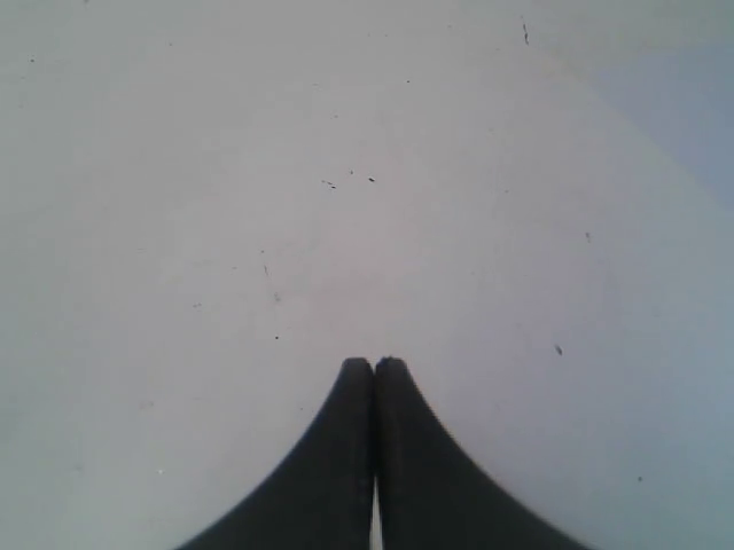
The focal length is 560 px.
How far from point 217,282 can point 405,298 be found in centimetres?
8.8

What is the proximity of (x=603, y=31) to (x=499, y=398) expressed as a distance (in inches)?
13.10

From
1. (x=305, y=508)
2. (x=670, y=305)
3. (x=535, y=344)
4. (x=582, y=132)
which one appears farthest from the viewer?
(x=582, y=132)

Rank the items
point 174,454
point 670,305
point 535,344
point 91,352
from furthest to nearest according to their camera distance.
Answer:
point 670,305
point 535,344
point 91,352
point 174,454

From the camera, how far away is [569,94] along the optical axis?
0.385 metres

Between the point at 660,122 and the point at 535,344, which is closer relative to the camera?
the point at 535,344

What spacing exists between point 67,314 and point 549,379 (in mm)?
210

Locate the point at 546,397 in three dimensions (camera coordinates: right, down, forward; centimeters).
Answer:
(7.7, 6.3, 24.1)

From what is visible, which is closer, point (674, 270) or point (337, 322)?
point (337, 322)

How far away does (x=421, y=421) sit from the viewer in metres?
0.090

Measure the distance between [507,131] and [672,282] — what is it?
0.130 meters

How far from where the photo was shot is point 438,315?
0.262 meters

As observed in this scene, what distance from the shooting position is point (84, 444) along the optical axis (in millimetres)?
212

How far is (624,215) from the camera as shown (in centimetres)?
31.5

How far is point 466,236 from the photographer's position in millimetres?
294

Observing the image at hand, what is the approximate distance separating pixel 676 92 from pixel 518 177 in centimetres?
16.1

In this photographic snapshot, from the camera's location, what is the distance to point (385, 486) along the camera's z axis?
0.258 feet

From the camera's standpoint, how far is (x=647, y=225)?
1.023 feet

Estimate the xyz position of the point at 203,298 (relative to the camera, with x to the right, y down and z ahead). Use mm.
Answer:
(-73, 22, 256)

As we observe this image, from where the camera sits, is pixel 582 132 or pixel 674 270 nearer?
pixel 674 270

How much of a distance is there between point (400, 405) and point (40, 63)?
36.1cm

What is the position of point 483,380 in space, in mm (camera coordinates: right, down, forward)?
(51, 57, 243)

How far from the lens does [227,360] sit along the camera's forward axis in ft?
0.781
